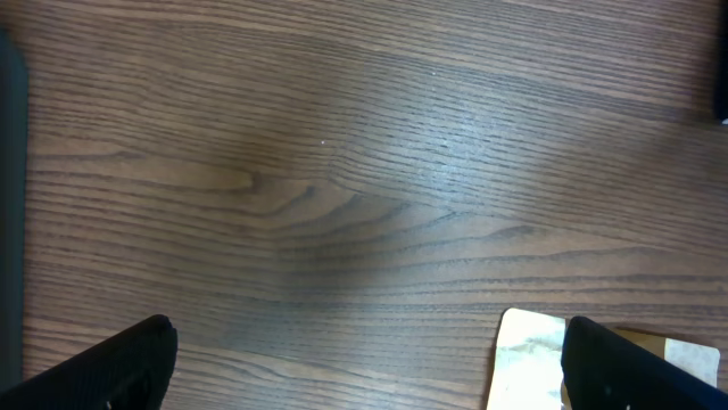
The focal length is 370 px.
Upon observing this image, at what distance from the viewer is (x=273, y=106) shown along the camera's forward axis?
9.06 inches

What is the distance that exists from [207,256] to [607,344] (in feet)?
0.74

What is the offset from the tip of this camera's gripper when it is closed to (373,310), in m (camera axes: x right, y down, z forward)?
(0.007, 0.037, 0.154)

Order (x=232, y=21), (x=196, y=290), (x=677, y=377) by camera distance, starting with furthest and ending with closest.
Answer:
(x=196, y=290) → (x=232, y=21) → (x=677, y=377)

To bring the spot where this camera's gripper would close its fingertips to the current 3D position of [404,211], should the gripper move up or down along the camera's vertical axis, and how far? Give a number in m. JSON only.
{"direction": "up", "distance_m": 0.030}

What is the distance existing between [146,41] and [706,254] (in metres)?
0.39

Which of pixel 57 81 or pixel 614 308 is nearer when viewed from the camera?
pixel 57 81

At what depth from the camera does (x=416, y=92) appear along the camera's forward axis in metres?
0.23

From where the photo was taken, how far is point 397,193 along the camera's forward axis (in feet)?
0.78

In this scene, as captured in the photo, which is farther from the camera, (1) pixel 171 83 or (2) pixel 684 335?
(2) pixel 684 335

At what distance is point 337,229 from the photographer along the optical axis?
24.1 cm

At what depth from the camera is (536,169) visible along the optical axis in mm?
238

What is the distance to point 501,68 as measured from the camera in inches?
9.03

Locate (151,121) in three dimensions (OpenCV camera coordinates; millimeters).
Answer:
(-134, -53, 230)

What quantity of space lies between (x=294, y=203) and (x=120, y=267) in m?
0.12

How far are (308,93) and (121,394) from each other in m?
0.19

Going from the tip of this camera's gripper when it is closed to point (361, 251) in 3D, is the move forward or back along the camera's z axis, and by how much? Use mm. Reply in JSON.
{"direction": "forward", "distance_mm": 148}

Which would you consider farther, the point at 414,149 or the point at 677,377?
the point at 414,149

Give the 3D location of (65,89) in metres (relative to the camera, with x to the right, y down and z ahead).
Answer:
(-0.186, -0.072, 0.227)

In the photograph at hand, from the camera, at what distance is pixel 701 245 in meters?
0.25

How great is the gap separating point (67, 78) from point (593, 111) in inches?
12.98

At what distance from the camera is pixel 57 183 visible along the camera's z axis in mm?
234

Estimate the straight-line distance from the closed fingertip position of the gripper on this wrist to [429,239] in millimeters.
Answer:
155

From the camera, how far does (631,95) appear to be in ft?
0.76

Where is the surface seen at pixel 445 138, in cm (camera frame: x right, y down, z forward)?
(5.1, -4.3, 23.5)

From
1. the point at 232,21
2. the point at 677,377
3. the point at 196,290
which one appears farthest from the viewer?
the point at 196,290

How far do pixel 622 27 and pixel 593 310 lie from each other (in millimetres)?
184
